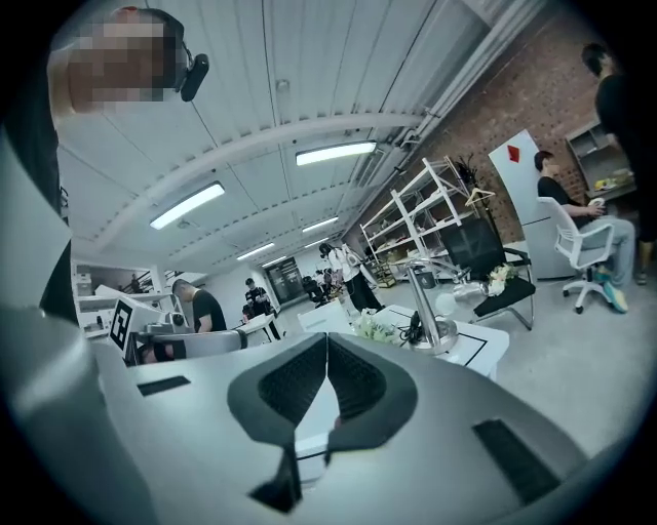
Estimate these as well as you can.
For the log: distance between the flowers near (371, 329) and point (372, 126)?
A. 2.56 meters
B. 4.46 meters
A.
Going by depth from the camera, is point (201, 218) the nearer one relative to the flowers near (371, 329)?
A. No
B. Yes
A.
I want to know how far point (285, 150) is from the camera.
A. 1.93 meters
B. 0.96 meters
A.
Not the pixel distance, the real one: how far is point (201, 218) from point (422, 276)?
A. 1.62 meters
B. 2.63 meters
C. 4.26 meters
C.
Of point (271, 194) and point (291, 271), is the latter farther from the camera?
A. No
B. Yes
B.
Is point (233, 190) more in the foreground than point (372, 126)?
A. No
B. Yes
A.
